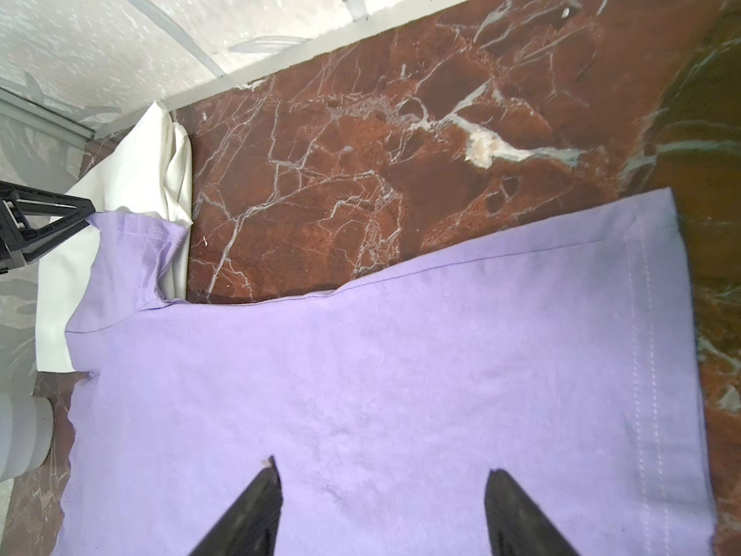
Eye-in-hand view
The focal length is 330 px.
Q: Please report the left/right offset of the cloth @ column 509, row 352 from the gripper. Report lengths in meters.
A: right 0.073
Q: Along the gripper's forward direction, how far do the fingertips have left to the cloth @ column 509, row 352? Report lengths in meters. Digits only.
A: 0.084
